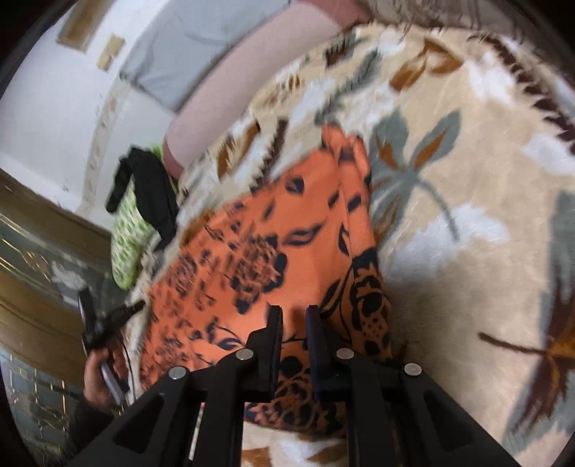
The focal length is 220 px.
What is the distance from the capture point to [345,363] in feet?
0.234

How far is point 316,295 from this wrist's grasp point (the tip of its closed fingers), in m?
0.017

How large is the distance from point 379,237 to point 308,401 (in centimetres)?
11.4

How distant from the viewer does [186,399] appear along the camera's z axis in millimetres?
56

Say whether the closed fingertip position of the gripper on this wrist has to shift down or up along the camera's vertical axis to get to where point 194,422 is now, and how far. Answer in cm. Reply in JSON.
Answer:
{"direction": "down", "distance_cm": 2.4}

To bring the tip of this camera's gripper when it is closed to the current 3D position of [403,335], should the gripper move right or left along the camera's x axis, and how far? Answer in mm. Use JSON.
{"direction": "right", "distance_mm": 62}

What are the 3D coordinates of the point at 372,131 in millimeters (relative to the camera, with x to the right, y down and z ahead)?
(80, -121, 185)

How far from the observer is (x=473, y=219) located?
0.315ft

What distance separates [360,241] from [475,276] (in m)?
0.069

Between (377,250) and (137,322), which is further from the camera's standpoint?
(137,322)

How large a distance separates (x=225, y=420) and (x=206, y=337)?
167mm

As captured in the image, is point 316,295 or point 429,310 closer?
point 429,310

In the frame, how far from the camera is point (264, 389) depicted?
6.5 cm

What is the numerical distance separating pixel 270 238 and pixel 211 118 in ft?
1.748

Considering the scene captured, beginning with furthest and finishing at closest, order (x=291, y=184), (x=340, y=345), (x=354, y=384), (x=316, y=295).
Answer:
(x=291, y=184), (x=316, y=295), (x=340, y=345), (x=354, y=384)

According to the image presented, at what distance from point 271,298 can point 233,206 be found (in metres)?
0.154

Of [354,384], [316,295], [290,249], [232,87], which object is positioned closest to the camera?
[354,384]

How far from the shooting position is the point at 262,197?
227 millimetres

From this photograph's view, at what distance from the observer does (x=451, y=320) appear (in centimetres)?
9.0

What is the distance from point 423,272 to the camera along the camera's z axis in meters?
0.112

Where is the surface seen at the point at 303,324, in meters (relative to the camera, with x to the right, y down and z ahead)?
(0.008, 0.045, 0.136)

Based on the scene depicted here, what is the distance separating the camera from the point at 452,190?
111 millimetres

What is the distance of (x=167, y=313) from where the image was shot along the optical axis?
0.979 ft

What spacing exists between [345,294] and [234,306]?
0.375ft

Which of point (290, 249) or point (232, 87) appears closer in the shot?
point (290, 249)

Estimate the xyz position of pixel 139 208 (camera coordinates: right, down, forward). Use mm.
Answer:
(-492, -143, 581)

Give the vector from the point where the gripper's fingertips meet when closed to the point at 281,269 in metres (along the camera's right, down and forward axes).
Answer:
(-0.009, -0.024, 0.038)
